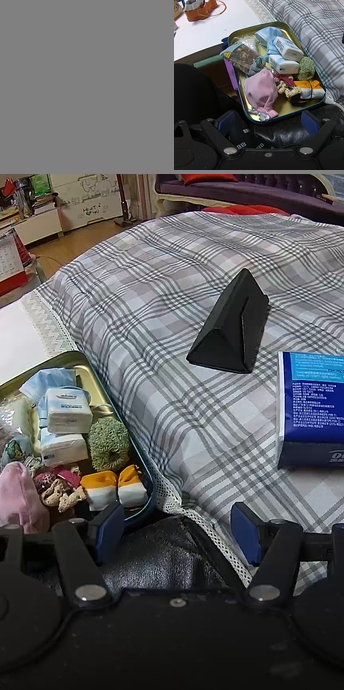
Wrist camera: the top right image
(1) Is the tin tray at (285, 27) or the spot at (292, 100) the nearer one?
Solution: spot at (292, 100)
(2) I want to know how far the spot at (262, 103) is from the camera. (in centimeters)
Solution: 25.9
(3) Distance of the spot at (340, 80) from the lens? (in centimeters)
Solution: 26.1
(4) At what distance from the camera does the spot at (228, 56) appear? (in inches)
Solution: 11.9
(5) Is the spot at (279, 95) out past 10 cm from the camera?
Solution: Yes.
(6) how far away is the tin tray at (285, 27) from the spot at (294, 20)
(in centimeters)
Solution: 3.8
